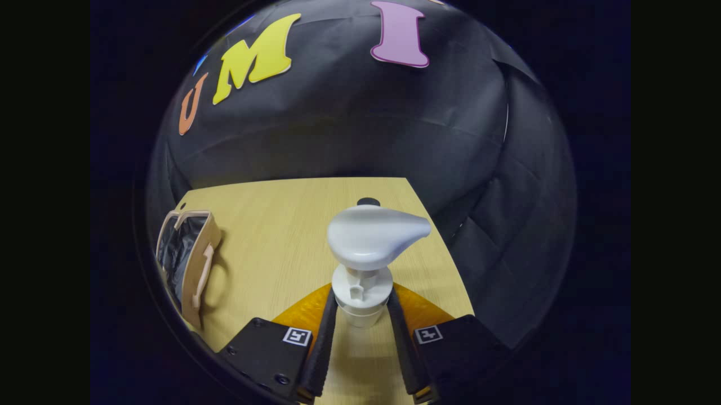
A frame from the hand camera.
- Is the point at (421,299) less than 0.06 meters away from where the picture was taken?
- no
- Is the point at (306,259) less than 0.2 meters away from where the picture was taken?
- no
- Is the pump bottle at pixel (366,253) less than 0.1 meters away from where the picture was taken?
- yes
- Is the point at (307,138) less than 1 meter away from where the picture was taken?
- yes
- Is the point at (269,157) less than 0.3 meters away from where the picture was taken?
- no
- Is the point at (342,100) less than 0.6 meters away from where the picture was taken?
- yes
